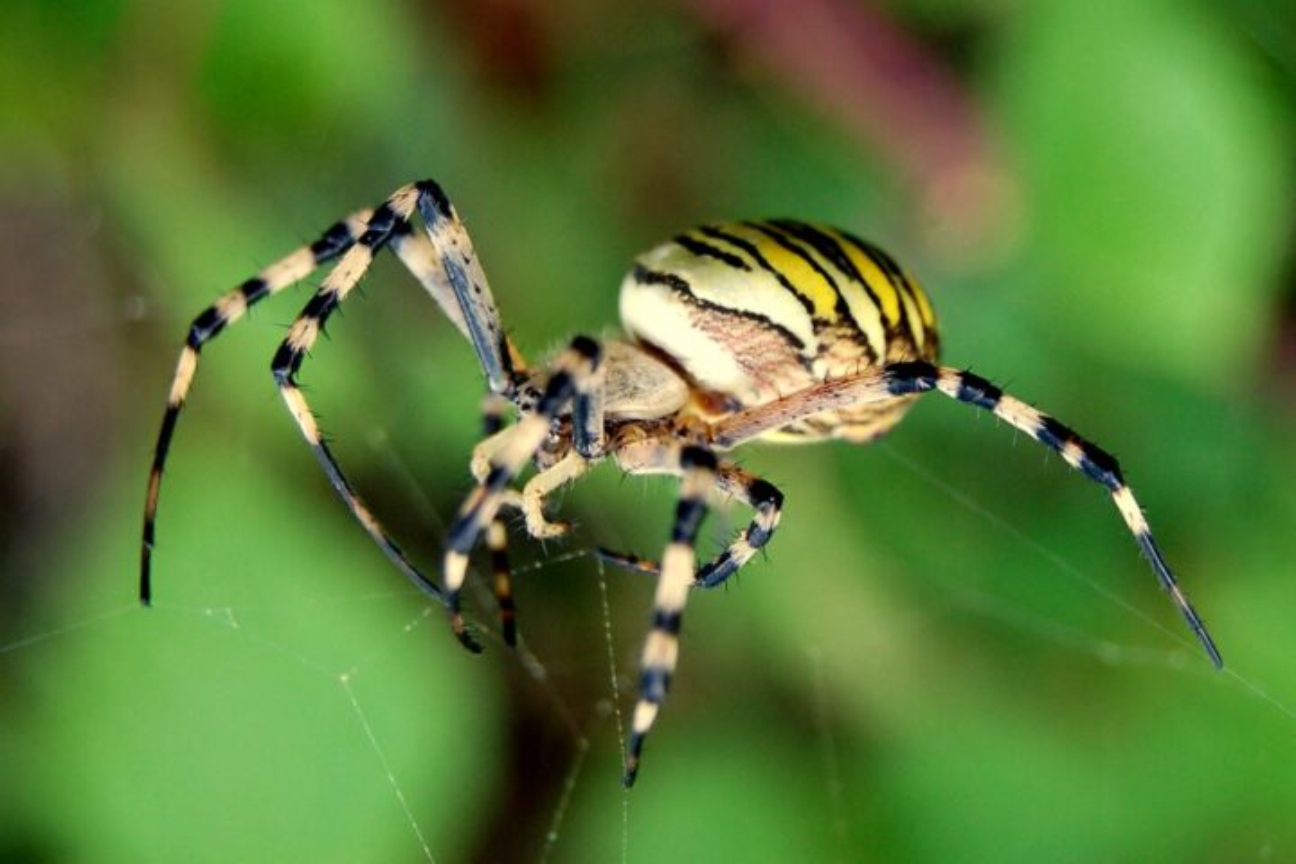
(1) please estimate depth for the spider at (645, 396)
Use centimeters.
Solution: 7.4 cm
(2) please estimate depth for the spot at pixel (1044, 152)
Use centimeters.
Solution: 8.3 cm
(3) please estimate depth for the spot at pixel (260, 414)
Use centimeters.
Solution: 8.5 cm
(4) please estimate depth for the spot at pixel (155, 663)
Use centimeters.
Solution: 7.7 cm
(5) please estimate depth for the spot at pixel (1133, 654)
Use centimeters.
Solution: 8.2 cm
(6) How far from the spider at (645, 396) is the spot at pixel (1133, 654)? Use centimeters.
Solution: 2.5 cm
